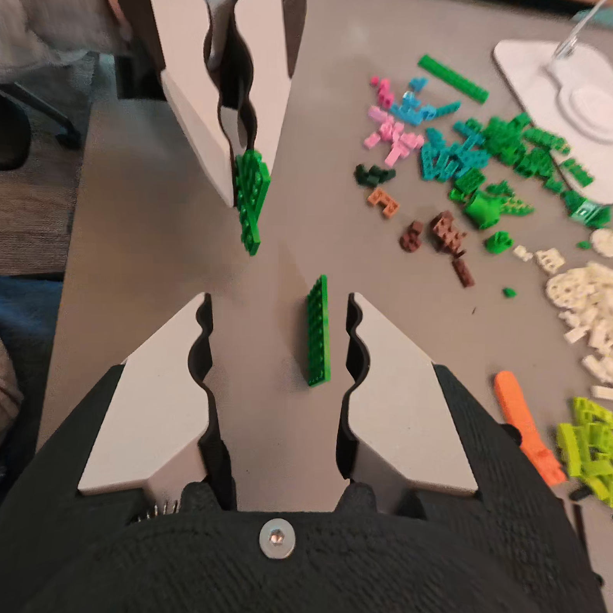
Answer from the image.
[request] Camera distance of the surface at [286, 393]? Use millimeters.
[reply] Roughly 193 mm.
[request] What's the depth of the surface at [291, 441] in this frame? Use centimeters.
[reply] Roughly 18.3 cm.
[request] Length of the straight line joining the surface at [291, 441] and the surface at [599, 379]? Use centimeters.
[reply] Roughly 24.3 cm.
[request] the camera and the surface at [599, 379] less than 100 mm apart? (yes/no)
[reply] No.
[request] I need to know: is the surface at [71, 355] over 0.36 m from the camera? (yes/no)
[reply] No.
